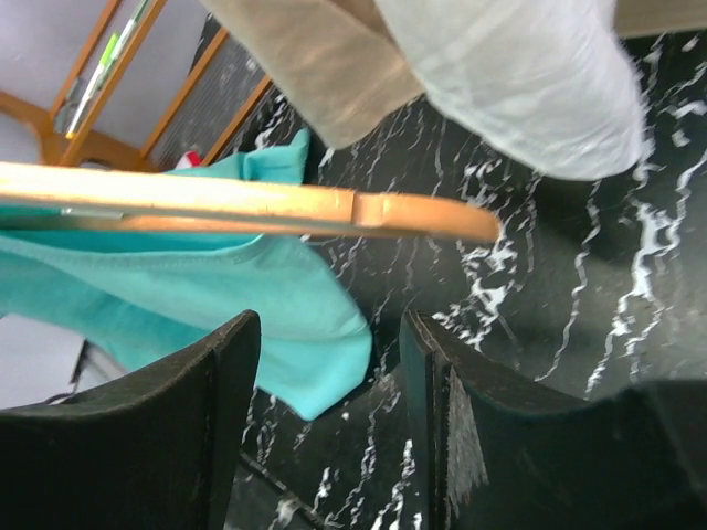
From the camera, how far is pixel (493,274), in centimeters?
34.6 cm
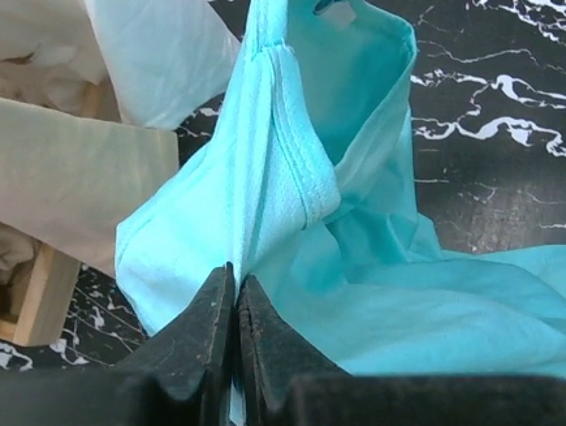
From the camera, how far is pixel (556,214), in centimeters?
45.3 cm
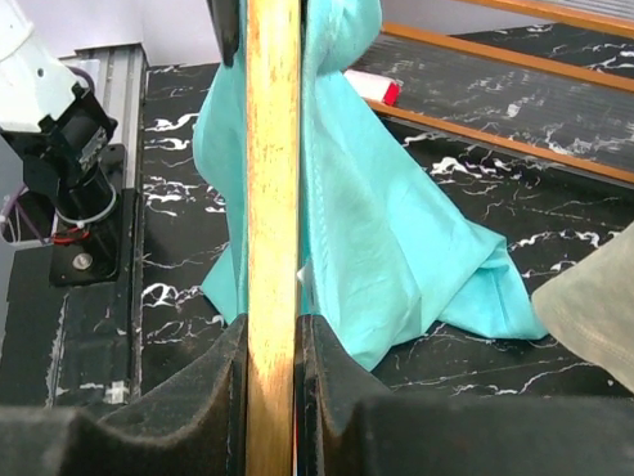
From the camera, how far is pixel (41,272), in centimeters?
51.5 cm
